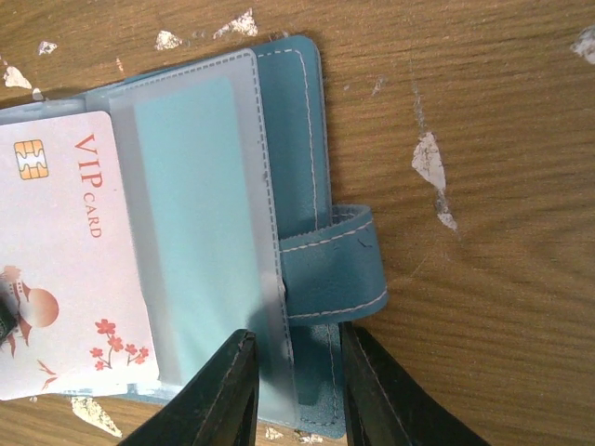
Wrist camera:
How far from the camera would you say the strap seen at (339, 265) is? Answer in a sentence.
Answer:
The estimated depth of the strap seen at (339, 265) from the camera is 3.2 in.
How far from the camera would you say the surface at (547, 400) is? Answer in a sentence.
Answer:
The estimated depth of the surface at (547, 400) from the camera is 3.2 in.
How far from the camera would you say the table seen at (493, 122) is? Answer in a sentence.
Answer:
The estimated depth of the table seen at (493, 122) from the camera is 3.1 in.
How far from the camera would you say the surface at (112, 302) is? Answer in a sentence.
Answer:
The estimated depth of the surface at (112, 302) from the camera is 4.3 in.
